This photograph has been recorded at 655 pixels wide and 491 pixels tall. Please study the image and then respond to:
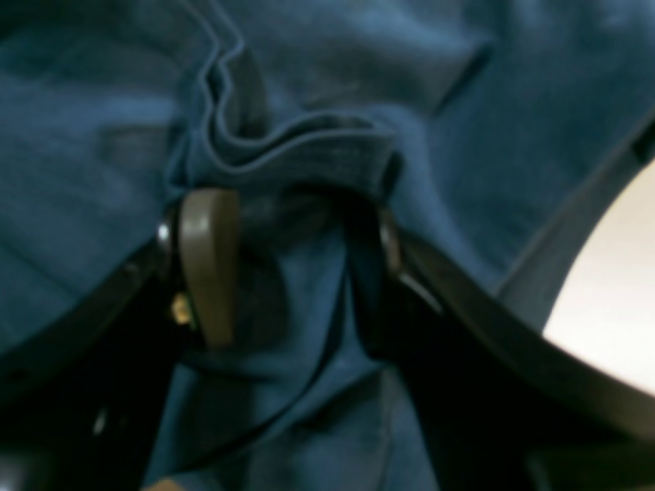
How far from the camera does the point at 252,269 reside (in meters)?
0.103

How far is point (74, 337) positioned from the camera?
0.059 meters

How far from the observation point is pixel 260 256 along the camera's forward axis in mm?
103

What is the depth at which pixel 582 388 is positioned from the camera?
5.4 centimetres

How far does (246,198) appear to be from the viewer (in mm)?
100

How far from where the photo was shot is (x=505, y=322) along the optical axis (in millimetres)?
66

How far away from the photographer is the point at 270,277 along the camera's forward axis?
0.104 meters

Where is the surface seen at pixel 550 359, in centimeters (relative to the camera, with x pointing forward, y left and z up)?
(5.9, -3.3, -1.7)

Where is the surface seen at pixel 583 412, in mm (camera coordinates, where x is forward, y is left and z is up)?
(49, -32, -21)

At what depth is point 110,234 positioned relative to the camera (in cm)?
10.5

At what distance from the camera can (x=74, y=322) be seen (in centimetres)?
6.2

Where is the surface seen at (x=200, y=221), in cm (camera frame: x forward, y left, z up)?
(8.0, 2.8, 0.5)
